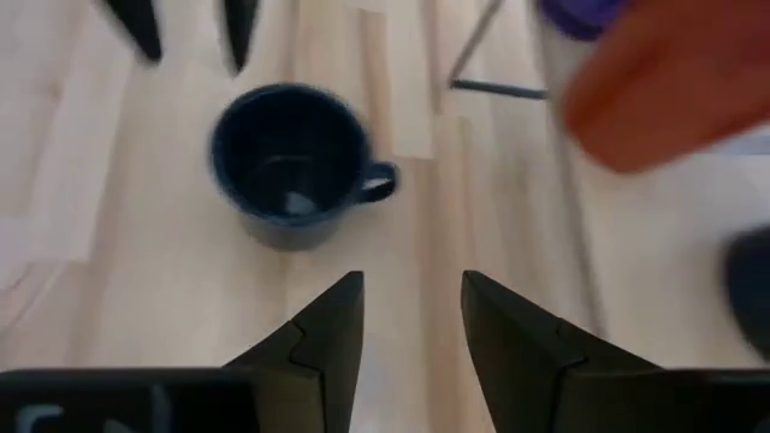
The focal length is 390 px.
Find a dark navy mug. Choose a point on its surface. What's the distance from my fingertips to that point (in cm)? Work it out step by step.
Where the fingertips would meet: pixel (423, 284), depth ≈ 10.9 cm
Dark navy mug: pixel (297, 172), depth ≈ 33.9 cm
Ahead = object depth - fingertip depth = 33.9 - 10.9 = 23.0 cm
Right of the fingertips ≈ -8.6 cm
Down from the fingertips ≈ -5.8 cm
Straight-line distance = sqrt(ahead^2 + right^2 + down^2) = sqrt(23.0^2 + (-8.6)^2 + (-5.8)^2) = 25.2 cm
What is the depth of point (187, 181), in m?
0.317
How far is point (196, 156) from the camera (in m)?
0.325
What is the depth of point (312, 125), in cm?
29.8
